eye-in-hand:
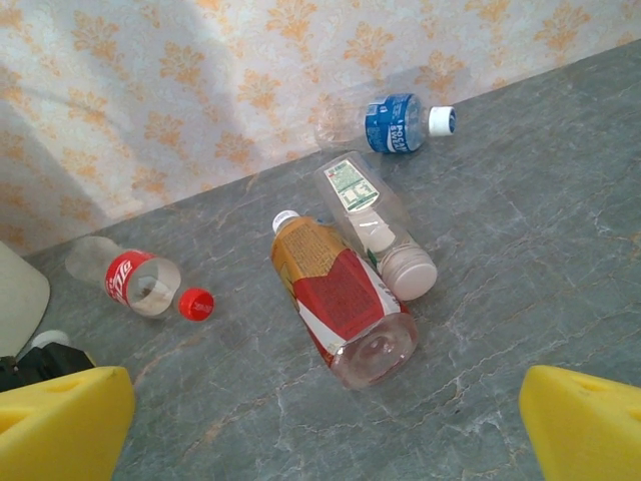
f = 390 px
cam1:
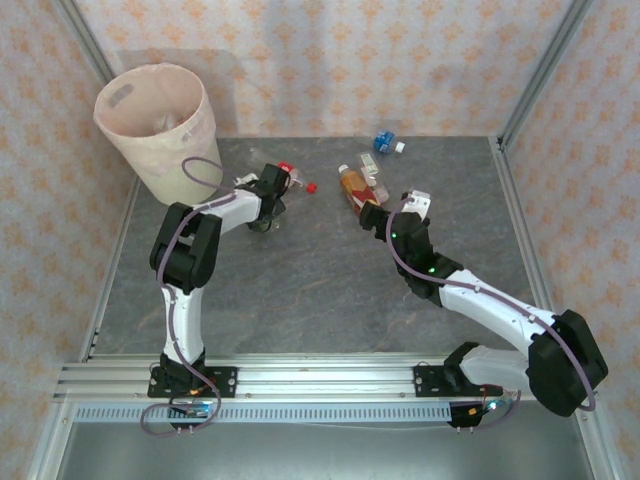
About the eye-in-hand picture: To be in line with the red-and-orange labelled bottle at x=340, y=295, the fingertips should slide 1.1 cm right.
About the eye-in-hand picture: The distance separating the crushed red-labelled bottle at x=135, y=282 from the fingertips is 34.9 cm.
